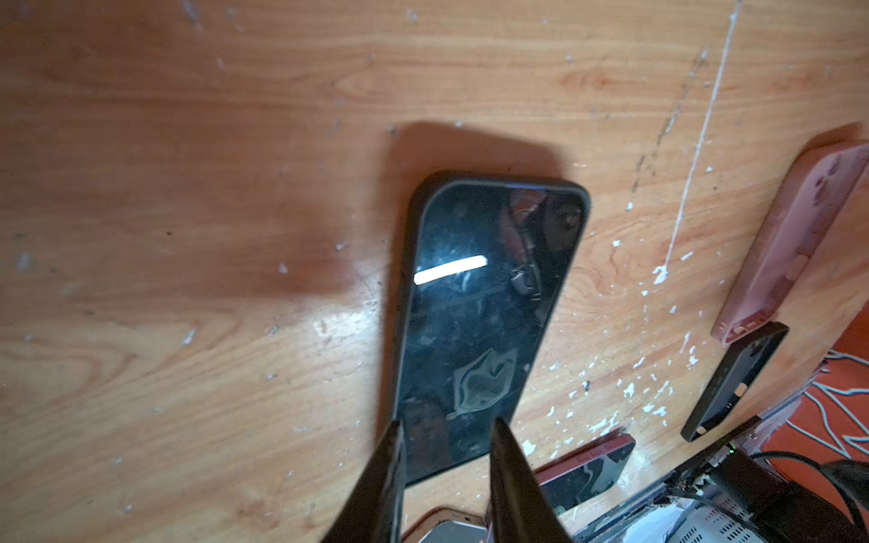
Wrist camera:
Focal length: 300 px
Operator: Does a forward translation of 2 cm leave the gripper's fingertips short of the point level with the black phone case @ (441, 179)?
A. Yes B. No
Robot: A
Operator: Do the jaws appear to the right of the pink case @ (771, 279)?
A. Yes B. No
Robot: B
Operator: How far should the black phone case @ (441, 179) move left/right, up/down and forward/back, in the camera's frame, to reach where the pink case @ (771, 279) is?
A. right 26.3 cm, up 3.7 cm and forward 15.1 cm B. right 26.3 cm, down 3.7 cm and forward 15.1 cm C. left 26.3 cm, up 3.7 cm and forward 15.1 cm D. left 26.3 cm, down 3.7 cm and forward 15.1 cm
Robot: B
